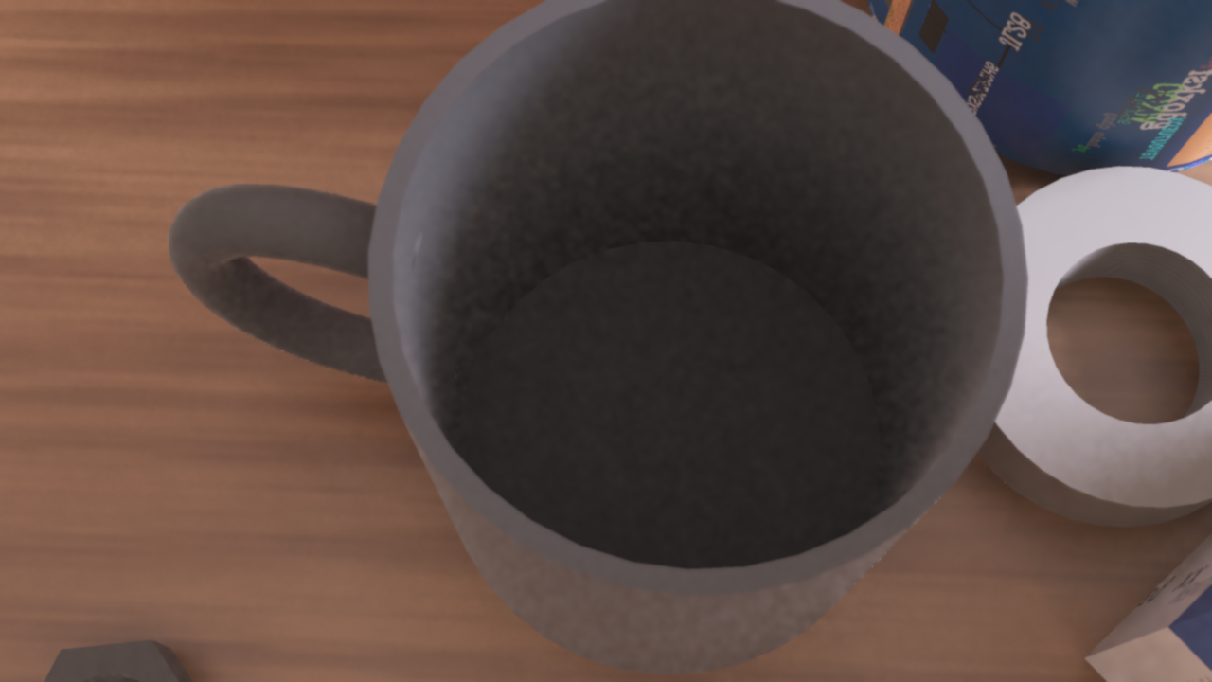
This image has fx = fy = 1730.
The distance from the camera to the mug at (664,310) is 30.8 cm.
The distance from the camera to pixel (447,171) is 22.9 cm.
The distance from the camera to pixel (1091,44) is 26.7 cm.
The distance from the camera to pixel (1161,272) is 30.5 cm.
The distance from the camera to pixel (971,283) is 22.6 cm.
